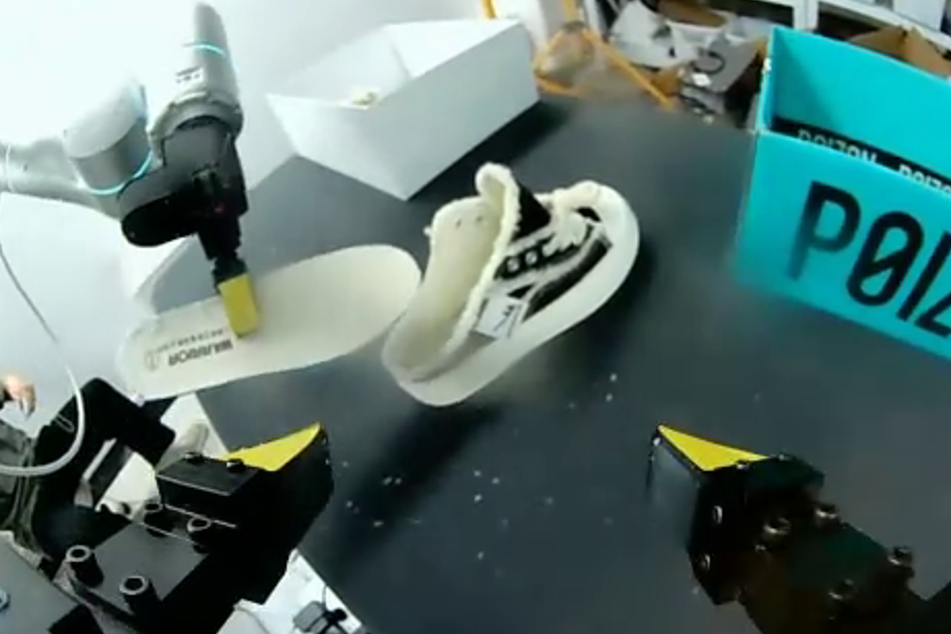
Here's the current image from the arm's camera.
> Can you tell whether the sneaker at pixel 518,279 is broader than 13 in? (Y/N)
N
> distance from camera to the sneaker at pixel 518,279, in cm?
The sneaker at pixel 518,279 sits about 32 cm away.
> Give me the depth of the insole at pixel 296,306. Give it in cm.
Approximately 29 cm.
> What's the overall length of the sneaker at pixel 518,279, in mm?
Probably 236 mm.
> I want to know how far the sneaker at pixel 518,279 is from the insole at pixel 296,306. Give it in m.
Around 0.16 m.
